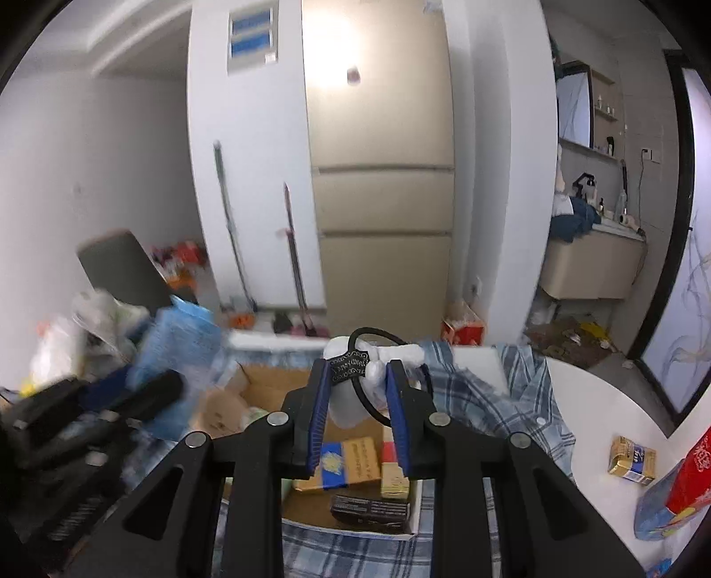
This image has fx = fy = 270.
farther-by point (336, 262) vs the box @ (267, 387) ... 73.7cm.
depth to the blurred blue pack @ (178, 347) ... 12.1cm.
viewer distance to point (207, 339) ... 13.2cm.
distance camera to point (286, 262) ... 167.3cm.
